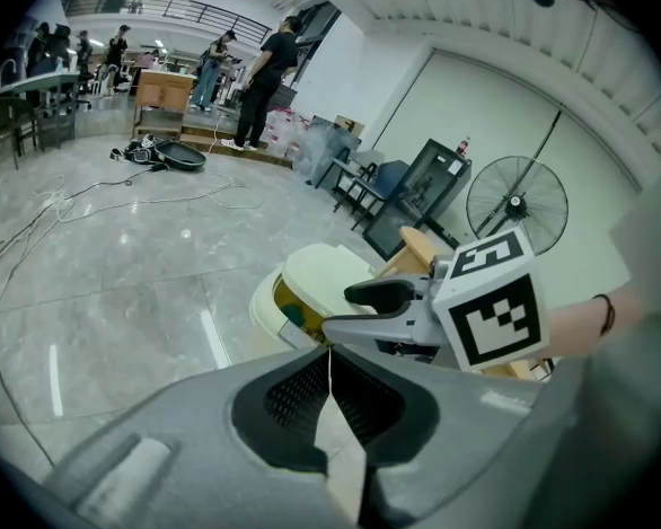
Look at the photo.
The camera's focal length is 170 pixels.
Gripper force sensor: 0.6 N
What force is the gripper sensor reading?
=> 0.6 N
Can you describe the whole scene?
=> A gripper is in the foreground of a large indoor room with a glossy grey floor, with a second gripper carrying a black-and-white marker next to a pale container. Behind them are a large round fan, some chairs and a dark cabinet with a glass front. Several people are standing in the background, and cables run across the floor.
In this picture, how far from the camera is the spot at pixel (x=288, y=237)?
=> The distance between the camera and the spot at pixel (x=288, y=237) comes out to 106.0 cm.
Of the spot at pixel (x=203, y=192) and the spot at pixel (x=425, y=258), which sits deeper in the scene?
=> Given the spot at pixel (x=203, y=192) and the spot at pixel (x=425, y=258), the farther one from the lens is the spot at pixel (x=203, y=192).
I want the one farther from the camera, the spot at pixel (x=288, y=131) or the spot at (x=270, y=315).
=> Out of the spot at pixel (x=288, y=131) and the spot at (x=270, y=315), the one further from the camera is the spot at pixel (x=288, y=131).
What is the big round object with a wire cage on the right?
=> A fan
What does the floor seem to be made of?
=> The floor seems to be made of shiny grey stone or tile.
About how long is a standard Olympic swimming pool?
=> 50 metres
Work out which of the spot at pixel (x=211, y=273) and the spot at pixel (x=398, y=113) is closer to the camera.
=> Of the spot at pixel (x=211, y=273) and the spot at pixel (x=398, y=113), the lower depth value goes to the spot at pixel (x=211, y=273).
